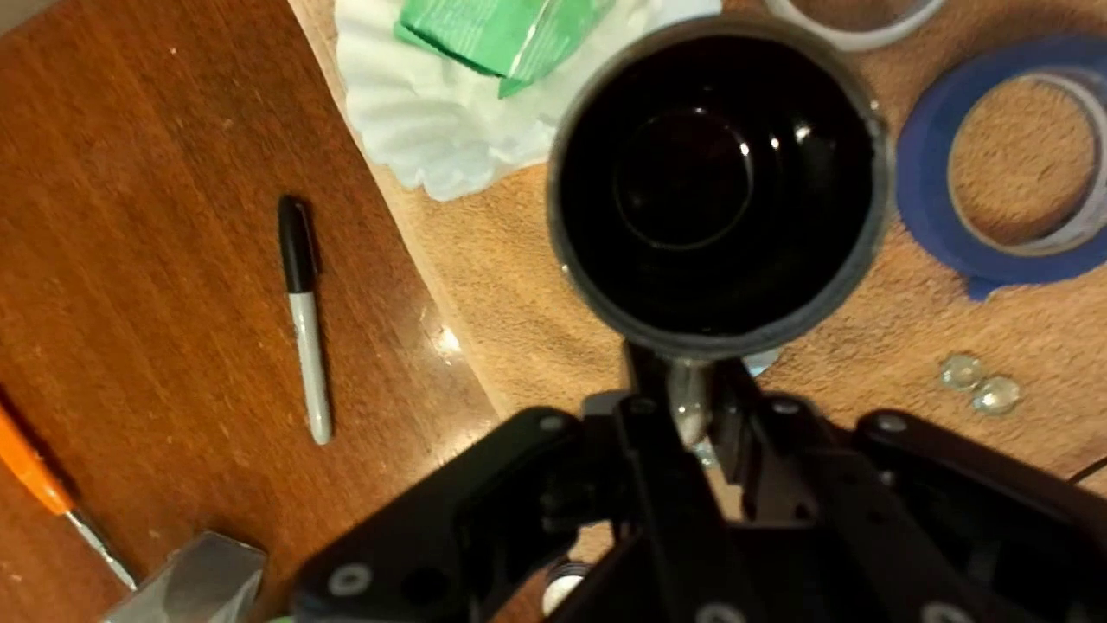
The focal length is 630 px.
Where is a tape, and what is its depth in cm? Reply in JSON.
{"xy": [1059, 61], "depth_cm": 27.0}
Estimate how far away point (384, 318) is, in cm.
34.3
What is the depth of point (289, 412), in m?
0.358
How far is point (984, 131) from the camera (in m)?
0.297
